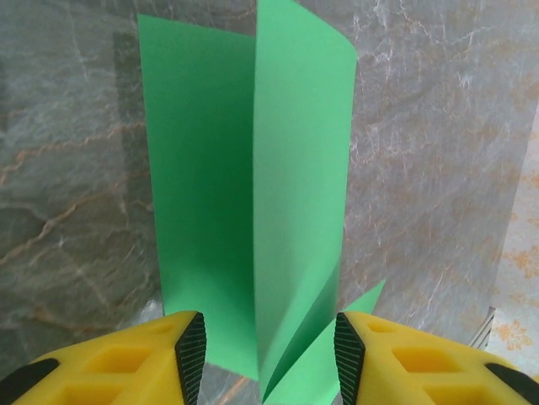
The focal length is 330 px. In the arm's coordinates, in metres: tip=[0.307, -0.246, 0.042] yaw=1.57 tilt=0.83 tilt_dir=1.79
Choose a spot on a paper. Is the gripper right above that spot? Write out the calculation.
Paper: at (299, 169)
Where the gripper would land: (212, 291)
Error right in the picture: about 0.042 m
Error up in the picture: about 0.036 m
Picture right, in the arm's axes = (cos(yaw), sin(yaw)) = (cos(1.57), sin(1.57)) = (0.001, 1.000)
Picture up, in the arm's axes = (-sin(yaw), cos(yaw)) = (-1.000, 0.001)
Move = error right * picture right + error up * picture up = 0.042 * (0.001, 1.000) + 0.036 * (-1.000, 0.001) = (-0.036, 0.042) m
Goal = tip + move = (0.307, -0.246) + (-0.036, 0.042) = (0.271, -0.204) m
Length of the move = sqrt((-0.036)^2 + 0.042^2) = 0.055 m
Lined up (within 0.02 m)? 0.055 >= 0.02, so no
